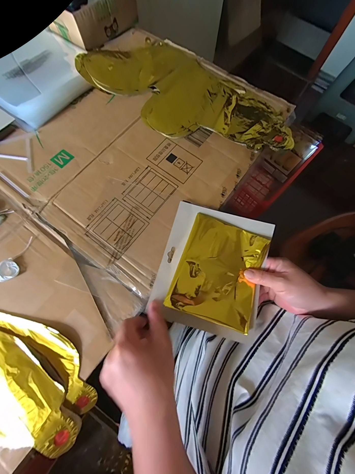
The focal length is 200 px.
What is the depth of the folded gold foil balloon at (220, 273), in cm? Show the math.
Edges: (239, 227), (205, 320)
Real span ≈ 15.7 cm
Apparent span = √((239 - 205)² + (320 - 227)²) = 99 px
Distance from the camera = focal length · real span / apparent span = 200 · 15.7 / 99 = 31.7 cm
